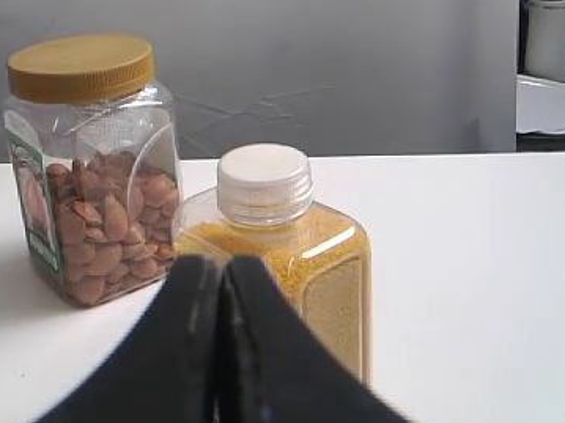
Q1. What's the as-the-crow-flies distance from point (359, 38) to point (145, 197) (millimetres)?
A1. about 499 mm

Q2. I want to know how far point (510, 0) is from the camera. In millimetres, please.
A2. about 937 mm

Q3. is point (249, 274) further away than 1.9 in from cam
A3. yes

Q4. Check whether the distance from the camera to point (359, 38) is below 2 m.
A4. yes

